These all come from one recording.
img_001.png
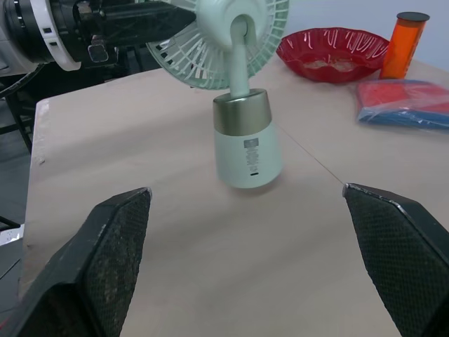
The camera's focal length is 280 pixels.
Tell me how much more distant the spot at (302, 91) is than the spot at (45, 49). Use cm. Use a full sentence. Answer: The distance from the camera to the spot at (302, 91) exceeds that to the spot at (45, 49) by 30.4 centimeters.
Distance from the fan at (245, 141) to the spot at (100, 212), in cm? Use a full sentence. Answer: The Euclidean distance from the spot at (100, 212) to the fan at (245, 141) measures 23.0 centimeters.
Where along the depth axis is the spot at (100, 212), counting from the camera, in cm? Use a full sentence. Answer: Judging by eye, the spot at (100, 212) is 7.2 centimeters from the camera.
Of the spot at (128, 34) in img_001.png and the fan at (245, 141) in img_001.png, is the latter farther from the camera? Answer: yes
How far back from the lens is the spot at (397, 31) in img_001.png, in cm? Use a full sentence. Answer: In camera coordinates, the spot at (397, 31) in img_001.png has a depth of 45.9 centimeters.
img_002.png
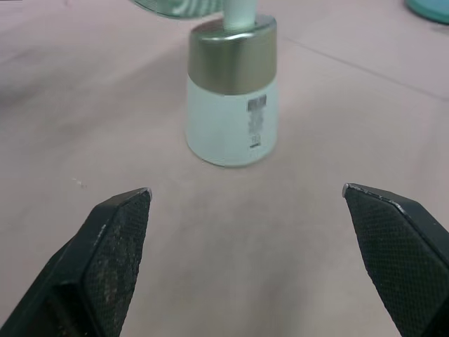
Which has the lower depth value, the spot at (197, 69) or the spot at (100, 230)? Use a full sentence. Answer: Looking at the spot at (197, 69) and the spot at (100, 230), the camera sits closer to the spot at (100, 230).
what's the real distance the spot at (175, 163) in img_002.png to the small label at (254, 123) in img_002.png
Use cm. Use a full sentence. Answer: As the crow flies, the spot at (175, 163) in img_002.png to the small label at (254, 123) in img_002.png is 7.3 centimeters.
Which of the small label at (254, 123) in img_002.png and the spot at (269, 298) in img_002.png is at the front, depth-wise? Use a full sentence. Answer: Of the spot at (269, 298) in img_002.png and the small label at (254, 123) in img_002.png, the one nearer the lens is the spot at (269, 298) in img_002.png.
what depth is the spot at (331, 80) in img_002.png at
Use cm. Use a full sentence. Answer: Along the camera's viewing axis, the spot at (331, 80) in img_002.png is 28.7 centimeters out.
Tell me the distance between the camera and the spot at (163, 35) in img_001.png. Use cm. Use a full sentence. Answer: Measured from the camera, the spot at (163, 35) in img_001.png is 23.9 centimeters away.
